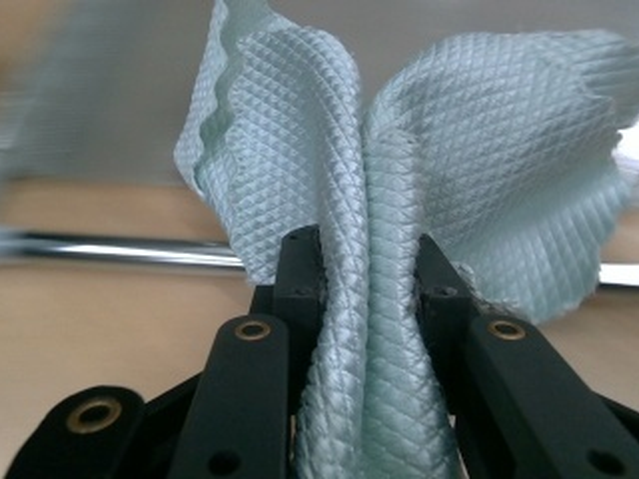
Compare the depth of the spot at pixel (344, 334) and the spot at pixel (430, 34). Which is farther? Tell me briefly.
Answer: The more distant is the spot at pixel (430, 34).
camera distance: the spot at pixel (294, 180) less than the spot at pixel (322, 406)?
Answer: no
Measure the spot at pixel (322, 406) to the spot at pixel (290, 300), straight line. Tell me briefly.
Answer: They're about 1.7 cm apart.
So how far away from us is the spot at pixel (336, 170) in this picture? Tell me briefly.
Answer: Approximately 8.5 cm.
What's the z-distance of the spot at pixel (290, 300) from the camera? Tell me briefly.
Answer: Approximately 7.2 cm.
Checking: how far is the spot at pixel (586, 326) from my camera right now? Tell me briefly.
Answer: Its depth is about 10.4 cm.
